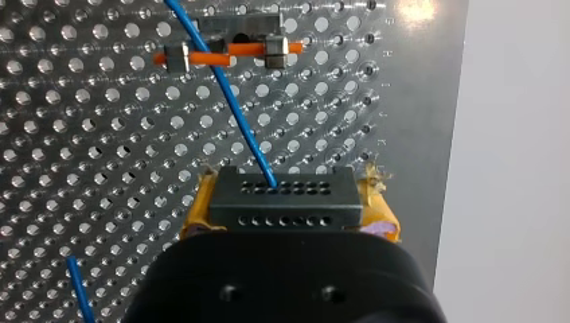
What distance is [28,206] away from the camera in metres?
0.302

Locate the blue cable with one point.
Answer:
[235,113]

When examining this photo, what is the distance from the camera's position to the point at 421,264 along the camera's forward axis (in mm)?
326

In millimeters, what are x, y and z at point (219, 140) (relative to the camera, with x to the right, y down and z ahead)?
(-45, -18, 285)

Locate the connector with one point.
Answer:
(281, 201)

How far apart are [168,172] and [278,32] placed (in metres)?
0.183

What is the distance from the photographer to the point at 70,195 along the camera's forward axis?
29.9cm

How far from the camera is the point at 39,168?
0.291 meters

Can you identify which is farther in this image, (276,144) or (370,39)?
(276,144)

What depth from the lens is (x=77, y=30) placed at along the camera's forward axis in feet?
0.841

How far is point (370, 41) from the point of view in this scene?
263 millimetres

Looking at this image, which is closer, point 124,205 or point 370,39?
point 370,39

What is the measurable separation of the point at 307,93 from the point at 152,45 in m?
0.105

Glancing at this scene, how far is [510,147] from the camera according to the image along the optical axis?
0.991 feet

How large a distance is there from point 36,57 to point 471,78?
29.1 centimetres

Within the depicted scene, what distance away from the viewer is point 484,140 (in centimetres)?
29.9

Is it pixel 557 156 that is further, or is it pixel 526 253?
pixel 526 253

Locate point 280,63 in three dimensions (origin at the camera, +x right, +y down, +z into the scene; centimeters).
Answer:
(-0.1, -2.6, 10.3)

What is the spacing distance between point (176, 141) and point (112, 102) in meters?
0.049
